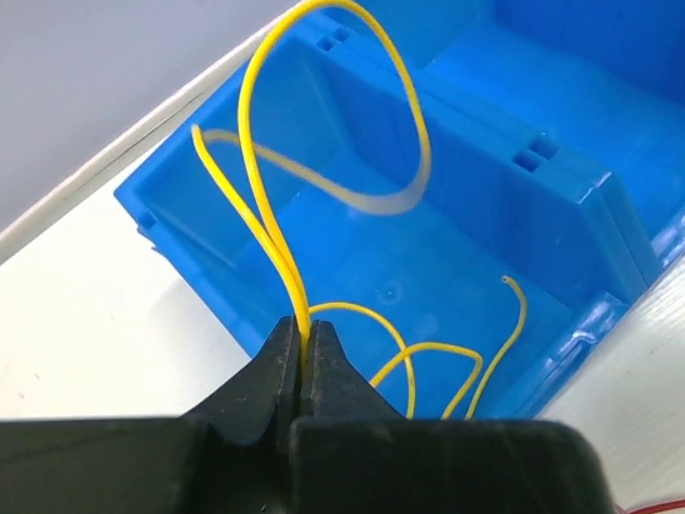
Determine whether the spot at <154, 199> is located at a distance greater than 6.5 inches from the camera. Reply YES or NO.
YES.
Determine whether the spot at <28, 490> is located at a distance greater than 0.69 inches from the camera. Reply YES or NO.
YES.
Determine whether the spot at <609, 105> is located at a distance greater than 30 inches from the camera. Reply YES or NO.
NO.
